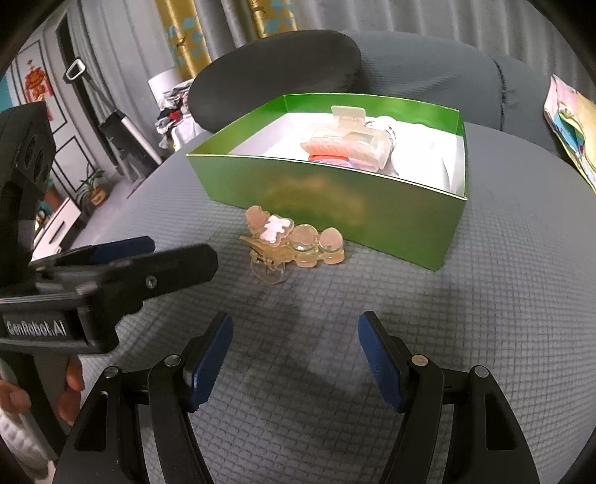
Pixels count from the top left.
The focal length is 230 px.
Operator: Give a pixel on the green box, and its distance along the optical axis in metres. Not visible? Then just say "N/A".
Robot: column 335, row 201, 0.159 m
